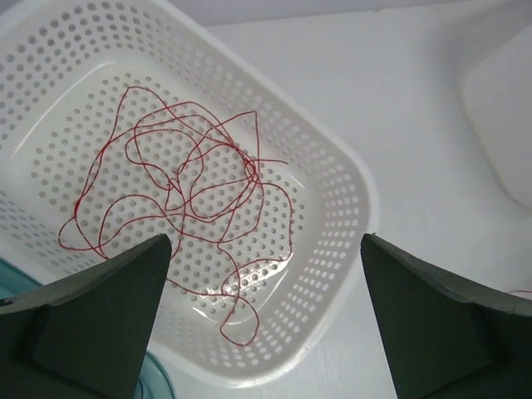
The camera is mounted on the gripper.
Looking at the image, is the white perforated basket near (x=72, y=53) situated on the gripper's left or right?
Left
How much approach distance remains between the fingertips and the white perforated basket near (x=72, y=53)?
0.228 m
